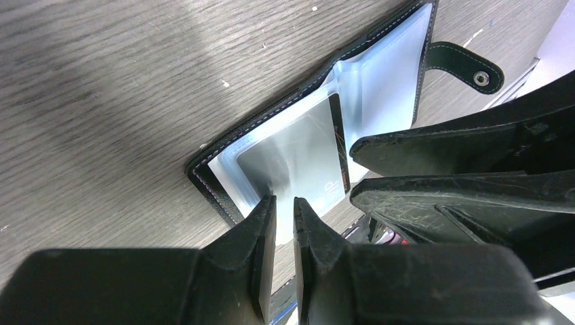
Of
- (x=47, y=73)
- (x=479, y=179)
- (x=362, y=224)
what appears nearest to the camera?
(x=47, y=73)

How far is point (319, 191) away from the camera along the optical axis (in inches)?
6.85

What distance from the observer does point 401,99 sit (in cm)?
17.7

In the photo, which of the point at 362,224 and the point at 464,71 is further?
the point at 362,224

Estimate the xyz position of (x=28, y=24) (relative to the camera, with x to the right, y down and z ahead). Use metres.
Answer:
(-0.055, -0.030, 0.062)

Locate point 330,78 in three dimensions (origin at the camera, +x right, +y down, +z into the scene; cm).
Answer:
(1.9, -3.9, 13.2)

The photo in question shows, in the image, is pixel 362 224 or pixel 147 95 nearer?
pixel 147 95

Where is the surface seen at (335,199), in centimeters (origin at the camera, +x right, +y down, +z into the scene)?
(3.1, 2.2, 18.9)

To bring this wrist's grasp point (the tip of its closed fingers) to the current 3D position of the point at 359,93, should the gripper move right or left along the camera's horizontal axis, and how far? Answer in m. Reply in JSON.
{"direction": "right", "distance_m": 0.039}

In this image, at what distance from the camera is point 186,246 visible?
14.1cm

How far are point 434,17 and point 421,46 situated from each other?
0.061 ft

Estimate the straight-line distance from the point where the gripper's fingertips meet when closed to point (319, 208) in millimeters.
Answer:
43

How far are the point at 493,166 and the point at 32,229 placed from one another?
0.192 metres

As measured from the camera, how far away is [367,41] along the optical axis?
13.6cm

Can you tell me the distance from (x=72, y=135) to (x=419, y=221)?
0.134m

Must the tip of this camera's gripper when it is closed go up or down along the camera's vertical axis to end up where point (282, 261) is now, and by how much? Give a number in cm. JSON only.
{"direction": "down", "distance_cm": 5.9}

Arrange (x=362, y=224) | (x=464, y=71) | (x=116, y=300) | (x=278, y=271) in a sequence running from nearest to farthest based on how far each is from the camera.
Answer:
(x=116, y=300) → (x=464, y=71) → (x=278, y=271) → (x=362, y=224)

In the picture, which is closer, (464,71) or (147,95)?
(147,95)

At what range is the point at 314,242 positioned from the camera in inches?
3.31

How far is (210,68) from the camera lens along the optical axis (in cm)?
9.6

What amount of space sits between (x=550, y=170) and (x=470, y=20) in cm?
13.2

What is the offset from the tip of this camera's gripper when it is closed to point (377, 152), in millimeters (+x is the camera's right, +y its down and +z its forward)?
(49, -24, 4)

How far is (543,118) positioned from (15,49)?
184 millimetres

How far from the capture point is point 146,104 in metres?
0.088

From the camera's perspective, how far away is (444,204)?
4.80 inches

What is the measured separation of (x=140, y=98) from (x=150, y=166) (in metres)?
0.026

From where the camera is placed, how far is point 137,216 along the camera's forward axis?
0.111 m
